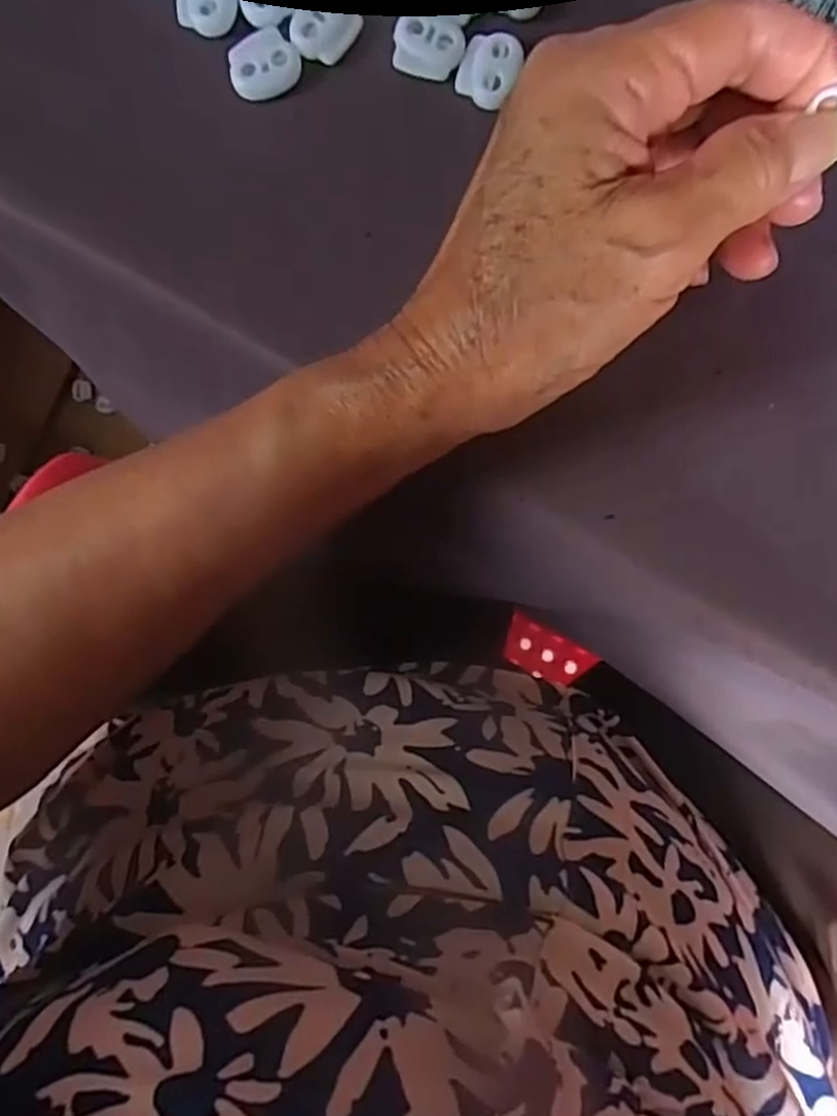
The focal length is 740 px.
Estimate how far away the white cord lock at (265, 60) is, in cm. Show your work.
Edge pixels: (266, 27), (266, 102)
Physical size ≈ 2.3 cm
Apparent size = 102 - 27 = 75 px
Depth = focal length × physical size / apparent size = 740 × 2.3 / 75 = 22.7 cm
